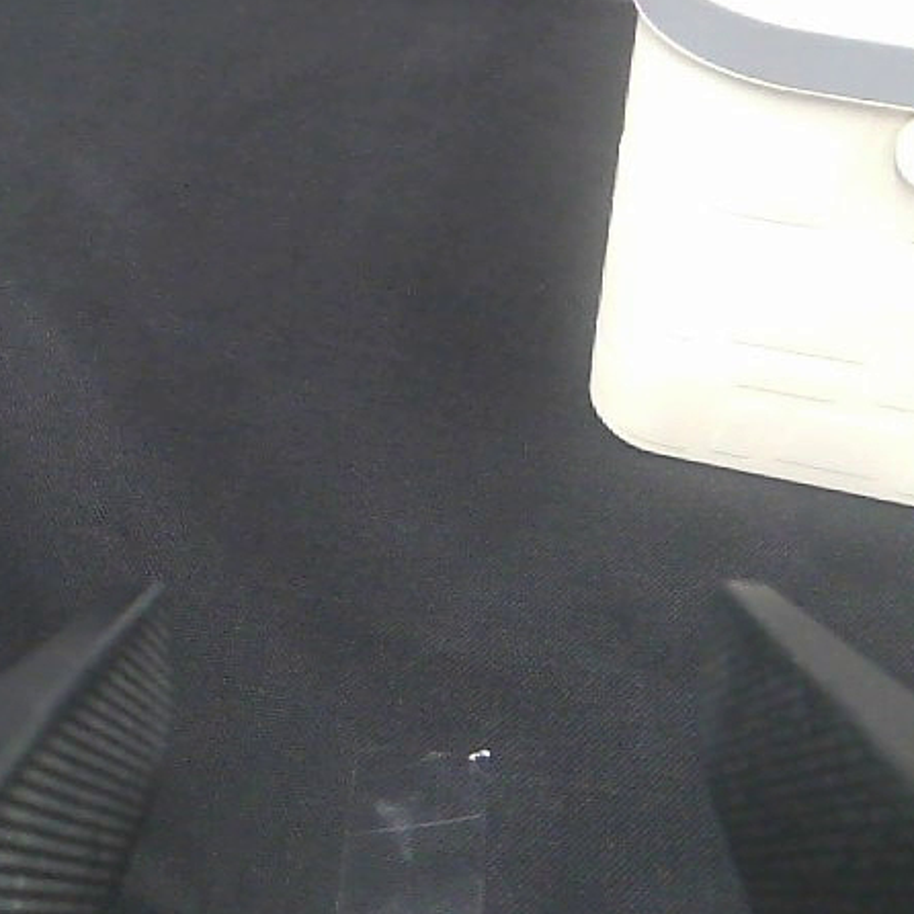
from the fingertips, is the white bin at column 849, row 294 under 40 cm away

Yes.

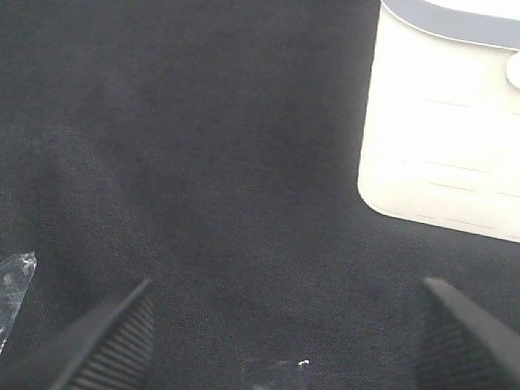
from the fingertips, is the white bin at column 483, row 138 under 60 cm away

Yes.

